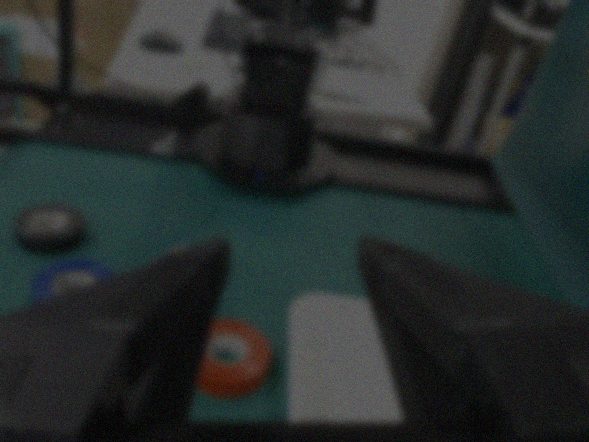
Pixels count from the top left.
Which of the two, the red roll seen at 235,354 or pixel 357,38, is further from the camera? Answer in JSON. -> {"value": "pixel 357,38"}
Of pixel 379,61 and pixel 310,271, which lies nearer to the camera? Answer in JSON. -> {"value": "pixel 310,271"}
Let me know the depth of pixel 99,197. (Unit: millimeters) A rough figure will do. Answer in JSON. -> {"value_mm": 683}
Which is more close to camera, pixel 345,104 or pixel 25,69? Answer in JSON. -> {"value": "pixel 345,104"}
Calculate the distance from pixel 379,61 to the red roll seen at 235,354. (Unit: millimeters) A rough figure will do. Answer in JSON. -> {"value_mm": 1028}
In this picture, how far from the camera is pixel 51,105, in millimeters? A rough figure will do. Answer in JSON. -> {"value_mm": 880}
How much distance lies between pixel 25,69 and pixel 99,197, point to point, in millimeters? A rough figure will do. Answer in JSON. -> {"value_mm": 1492}
